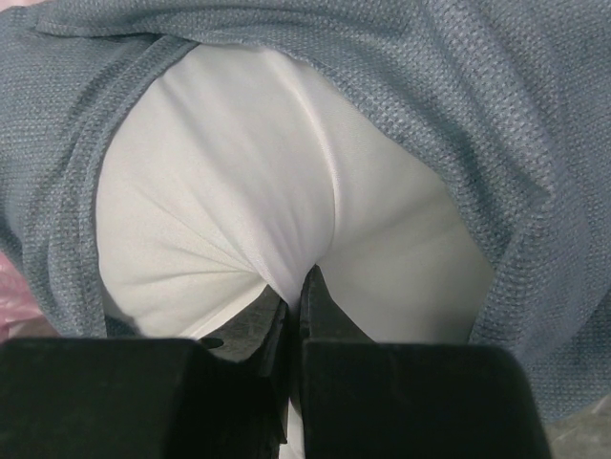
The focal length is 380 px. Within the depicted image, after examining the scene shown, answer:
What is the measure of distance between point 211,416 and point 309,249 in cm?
9.7

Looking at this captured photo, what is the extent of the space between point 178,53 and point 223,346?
0.133 meters

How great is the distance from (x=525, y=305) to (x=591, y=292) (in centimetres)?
4.0

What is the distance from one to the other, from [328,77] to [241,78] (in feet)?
0.126

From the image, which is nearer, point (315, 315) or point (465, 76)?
point (315, 315)

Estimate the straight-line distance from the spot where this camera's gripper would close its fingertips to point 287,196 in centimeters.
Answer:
3.3

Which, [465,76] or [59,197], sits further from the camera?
[59,197]

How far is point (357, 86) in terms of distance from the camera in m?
0.127

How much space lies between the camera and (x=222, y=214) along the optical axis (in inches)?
5.19

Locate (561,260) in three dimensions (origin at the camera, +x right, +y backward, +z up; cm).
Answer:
(8.3, -12.5, -1.1)

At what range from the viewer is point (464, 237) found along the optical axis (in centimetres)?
14.7

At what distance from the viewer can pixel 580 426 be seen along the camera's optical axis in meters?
0.390

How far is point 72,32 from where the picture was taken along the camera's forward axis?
0.559 ft

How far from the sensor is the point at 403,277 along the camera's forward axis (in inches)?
5.97

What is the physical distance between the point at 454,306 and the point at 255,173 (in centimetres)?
9.6

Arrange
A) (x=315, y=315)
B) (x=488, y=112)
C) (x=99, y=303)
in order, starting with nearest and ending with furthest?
1. (x=315, y=315)
2. (x=488, y=112)
3. (x=99, y=303)

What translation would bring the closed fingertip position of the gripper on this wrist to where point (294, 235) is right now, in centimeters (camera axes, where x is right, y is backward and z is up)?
(-0.1, 1.6, 1.5)

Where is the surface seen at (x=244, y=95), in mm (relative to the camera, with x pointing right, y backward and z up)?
(-26, -144, 51)

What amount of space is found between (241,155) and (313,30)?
54 millimetres

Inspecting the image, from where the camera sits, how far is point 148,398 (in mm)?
31

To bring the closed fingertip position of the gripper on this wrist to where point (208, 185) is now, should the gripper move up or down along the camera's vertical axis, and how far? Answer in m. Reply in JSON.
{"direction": "up", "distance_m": 0.033}

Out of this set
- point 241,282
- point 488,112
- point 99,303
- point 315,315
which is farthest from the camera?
point 99,303

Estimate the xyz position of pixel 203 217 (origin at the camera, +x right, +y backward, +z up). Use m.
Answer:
(-0.040, -0.135, 0.003)

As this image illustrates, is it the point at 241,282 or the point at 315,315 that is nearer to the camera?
the point at 315,315

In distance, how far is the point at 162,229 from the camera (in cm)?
14.5

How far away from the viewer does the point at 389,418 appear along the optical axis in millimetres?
30

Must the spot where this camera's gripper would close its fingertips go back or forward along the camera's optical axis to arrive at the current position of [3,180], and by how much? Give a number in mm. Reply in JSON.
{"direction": "forward", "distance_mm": 23}
